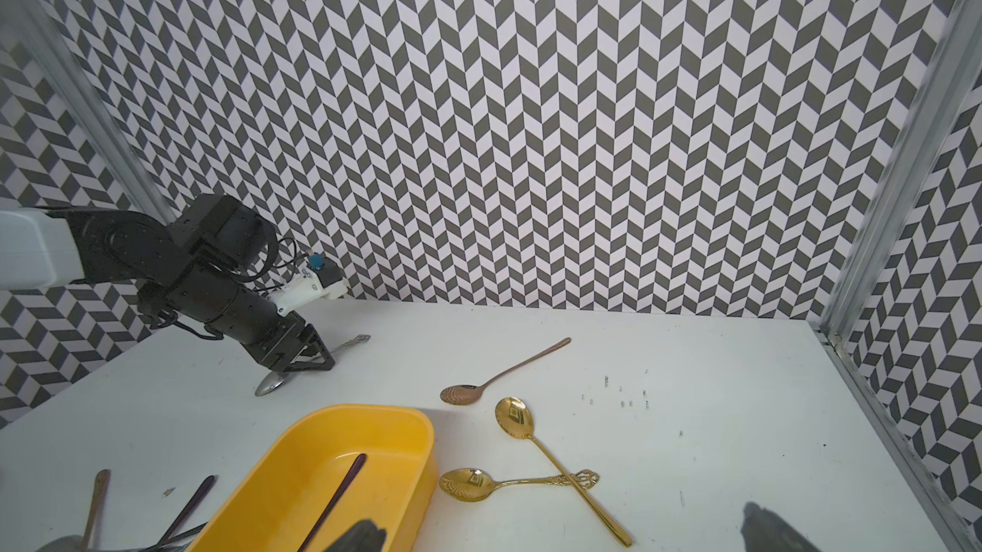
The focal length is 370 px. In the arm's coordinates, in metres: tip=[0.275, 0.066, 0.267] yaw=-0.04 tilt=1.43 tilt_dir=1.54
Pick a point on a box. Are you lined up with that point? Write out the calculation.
Box: at (306, 488)
Where the gripper would land if it went straight down: below the image
Offset right in the image ≈ -0.255 m
Offset up in the image ≈ 0.172 m
Image right, in the arm's axes = (cos(yaw), sin(yaw)) = (cos(-0.04), sin(-0.04)) = (0.999, -0.040)
Image up, in the arm's axes = (-sin(yaw), cos(yaw)) = (0.040, 0.999)
Move = offset right × image right + offset up × image up = -0.255 × (0.999, -0.040) + 0.172 × (0.040, 0.999) = (-0.248, 0.182) m
Goal = tip + move = (0.275, 0.066) + (-0.248, 0.182) = (0.027, 0.248) m
Length of the move = √((-0.248)² + 0.182²) = 0.308 m
Lined up (within 0.02 m)? 0.308 ≥ 0.02, so no
